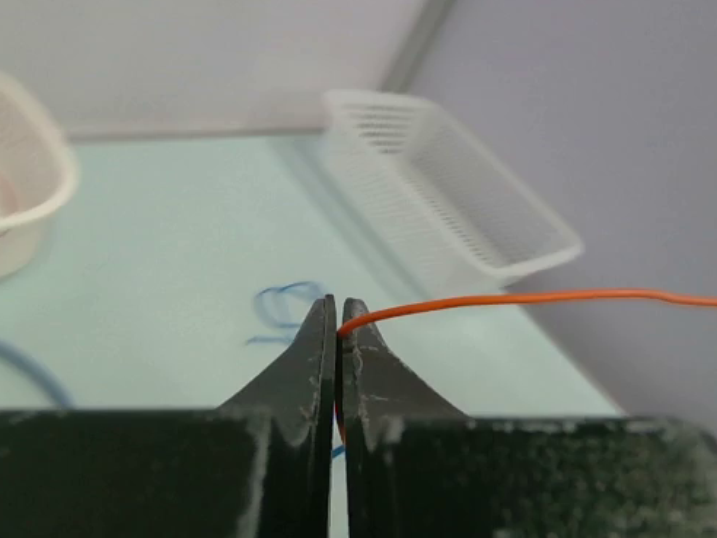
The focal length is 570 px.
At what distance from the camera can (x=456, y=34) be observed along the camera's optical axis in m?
0.862

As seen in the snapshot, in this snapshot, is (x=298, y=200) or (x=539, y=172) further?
(x=539, y=172)

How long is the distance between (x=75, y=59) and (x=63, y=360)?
333 millimetres

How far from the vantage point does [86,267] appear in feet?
1.692

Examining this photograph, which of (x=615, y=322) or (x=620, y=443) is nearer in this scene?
(x=620, y=443)

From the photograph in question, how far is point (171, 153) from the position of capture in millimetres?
685

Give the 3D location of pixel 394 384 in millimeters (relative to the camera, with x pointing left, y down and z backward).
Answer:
(-6, 18, -90)

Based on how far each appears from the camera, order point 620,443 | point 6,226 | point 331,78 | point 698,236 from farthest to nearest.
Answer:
point 331,78
point 698,236
point 6,226
point 620,443

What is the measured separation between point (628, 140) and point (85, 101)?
665 millimetres

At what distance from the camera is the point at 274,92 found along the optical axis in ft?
2.637

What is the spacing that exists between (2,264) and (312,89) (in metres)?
0.533

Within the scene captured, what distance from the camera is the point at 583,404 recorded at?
69.5 centimetres

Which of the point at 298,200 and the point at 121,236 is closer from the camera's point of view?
the point at 121,236

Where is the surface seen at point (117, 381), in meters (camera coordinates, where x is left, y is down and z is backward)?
(0.193, 0.090, -0.454)

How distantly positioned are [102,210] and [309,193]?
27.2cm

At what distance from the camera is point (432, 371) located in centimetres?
62.1

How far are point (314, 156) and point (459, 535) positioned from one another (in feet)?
2.685

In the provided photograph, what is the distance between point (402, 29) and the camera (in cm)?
87.5

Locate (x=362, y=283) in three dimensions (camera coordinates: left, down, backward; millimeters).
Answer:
(-4, 17, -673)

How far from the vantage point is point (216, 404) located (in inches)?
18.84

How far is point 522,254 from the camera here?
32.52 inches

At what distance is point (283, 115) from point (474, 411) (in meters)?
0.513

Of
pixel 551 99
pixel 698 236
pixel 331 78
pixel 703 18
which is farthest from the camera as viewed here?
pixel 331 78
